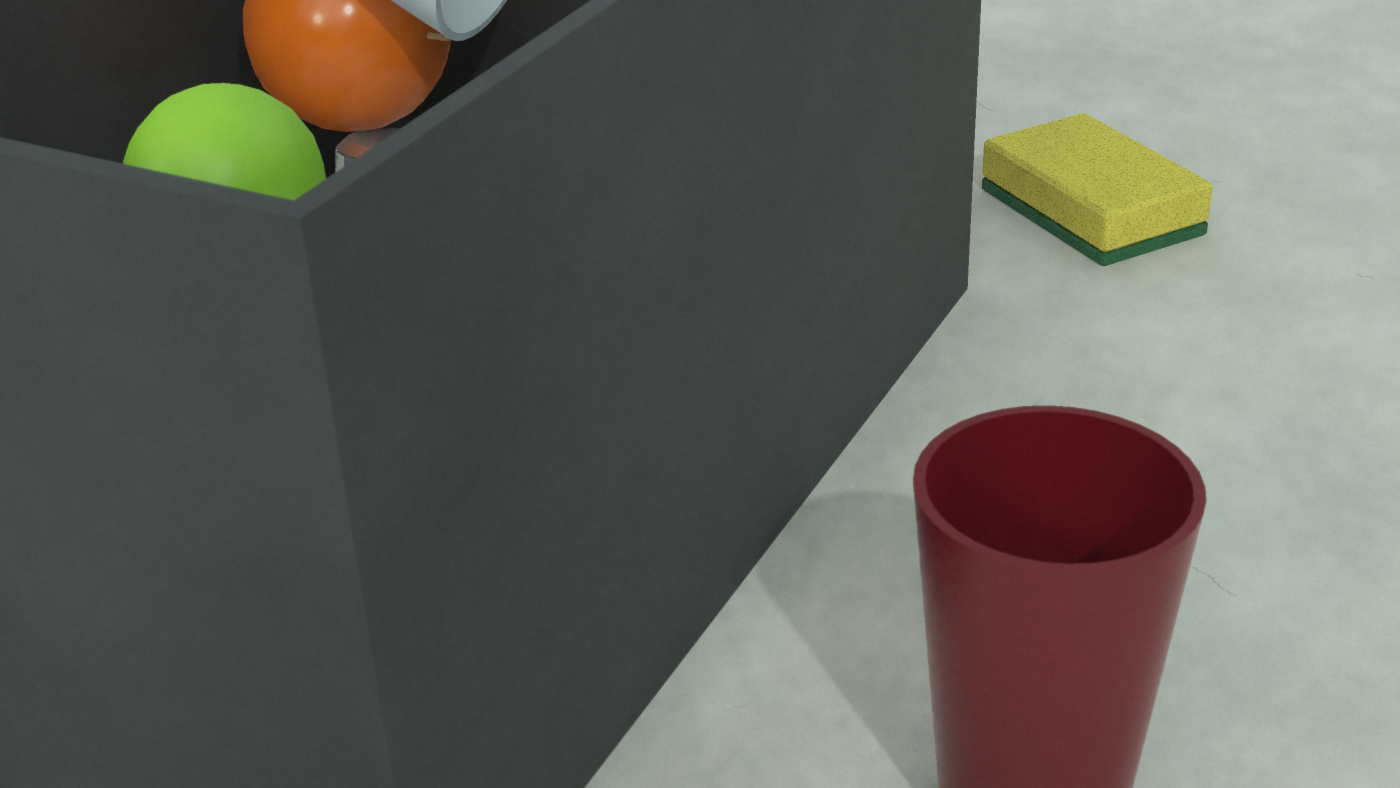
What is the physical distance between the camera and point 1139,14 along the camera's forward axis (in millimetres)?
1029

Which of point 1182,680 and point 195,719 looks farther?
point 1182,680

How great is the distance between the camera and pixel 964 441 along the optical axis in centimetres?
48.7

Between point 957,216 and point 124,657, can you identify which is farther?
point 957,216

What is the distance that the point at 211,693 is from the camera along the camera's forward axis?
1.494ft

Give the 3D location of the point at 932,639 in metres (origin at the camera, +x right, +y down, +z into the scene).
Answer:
(0.059, 0.063, 0.478)

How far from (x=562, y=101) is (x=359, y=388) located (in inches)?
3.65

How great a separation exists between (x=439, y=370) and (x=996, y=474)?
16.0cm

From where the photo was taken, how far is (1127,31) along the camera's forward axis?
39.71 inches

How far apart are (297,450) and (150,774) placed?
0.456 feet

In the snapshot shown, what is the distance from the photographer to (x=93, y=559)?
0.450 metres

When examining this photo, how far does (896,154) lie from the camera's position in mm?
661

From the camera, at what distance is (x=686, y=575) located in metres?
0.572

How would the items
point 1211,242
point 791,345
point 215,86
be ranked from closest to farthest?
point 215,86 → point 791,345 → point 1211,242

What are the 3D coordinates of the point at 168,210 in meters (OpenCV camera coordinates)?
(-0.107, -0.037, 0.376)

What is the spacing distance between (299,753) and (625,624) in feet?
0.385

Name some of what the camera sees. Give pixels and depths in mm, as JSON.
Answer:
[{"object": "sponge", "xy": [1096, 188], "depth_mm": 795}]

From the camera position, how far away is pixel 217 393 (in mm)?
398
